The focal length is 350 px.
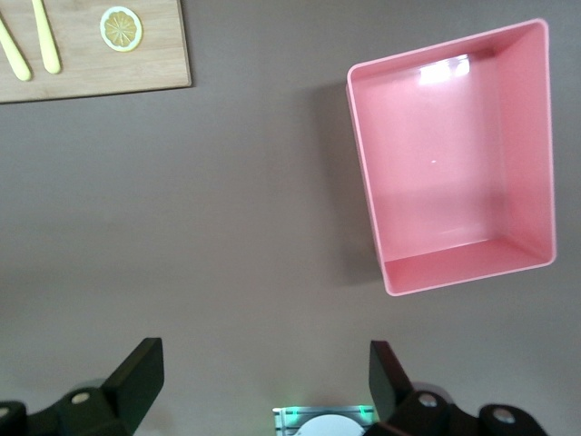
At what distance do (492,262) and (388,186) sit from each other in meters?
0.19

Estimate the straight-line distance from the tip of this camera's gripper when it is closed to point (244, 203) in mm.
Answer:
429

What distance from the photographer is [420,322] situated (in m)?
0.63

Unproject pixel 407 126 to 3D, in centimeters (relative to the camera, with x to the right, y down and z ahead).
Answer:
(17.5, -14.2, 53.6)

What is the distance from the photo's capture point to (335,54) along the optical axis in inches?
20.25

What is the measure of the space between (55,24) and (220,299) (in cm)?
49.2

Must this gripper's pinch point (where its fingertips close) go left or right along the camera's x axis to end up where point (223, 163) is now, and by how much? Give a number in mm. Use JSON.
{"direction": "left", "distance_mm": 99}

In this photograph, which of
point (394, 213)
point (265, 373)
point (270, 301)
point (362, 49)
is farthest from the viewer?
point (265, 373)

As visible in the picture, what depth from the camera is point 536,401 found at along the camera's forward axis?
66.8 cm

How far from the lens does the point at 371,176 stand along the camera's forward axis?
559mm

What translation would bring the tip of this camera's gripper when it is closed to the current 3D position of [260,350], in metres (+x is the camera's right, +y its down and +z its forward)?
(-0.050, 0.183, 0.489)

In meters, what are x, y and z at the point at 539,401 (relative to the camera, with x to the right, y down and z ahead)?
(0.473, 0.350, 0.667)

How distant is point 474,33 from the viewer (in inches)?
19.71

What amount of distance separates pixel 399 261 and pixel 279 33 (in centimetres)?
40.3

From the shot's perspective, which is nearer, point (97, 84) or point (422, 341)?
point (97, 84)

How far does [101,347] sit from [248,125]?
1.640 ft

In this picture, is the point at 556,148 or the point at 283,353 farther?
the point at 283,353

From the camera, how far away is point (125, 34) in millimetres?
507

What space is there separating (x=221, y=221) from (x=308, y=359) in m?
0.30

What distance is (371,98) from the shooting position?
52.6cm

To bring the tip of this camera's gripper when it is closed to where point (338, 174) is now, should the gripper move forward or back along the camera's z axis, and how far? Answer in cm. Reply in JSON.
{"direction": "forward", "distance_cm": 39.8}

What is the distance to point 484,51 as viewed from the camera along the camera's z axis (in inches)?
19.78

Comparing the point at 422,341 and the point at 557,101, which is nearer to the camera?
the point at 557,101

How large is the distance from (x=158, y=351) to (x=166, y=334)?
1.830ft

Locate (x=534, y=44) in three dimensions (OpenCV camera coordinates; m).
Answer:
(0.294, -0.214, 0.424)

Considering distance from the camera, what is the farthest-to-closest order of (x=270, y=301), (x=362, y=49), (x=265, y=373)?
1. (x=265, y=373)
2. (x=270, y=301)
3. (x=362, y=49)

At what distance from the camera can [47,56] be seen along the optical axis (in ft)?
1.69
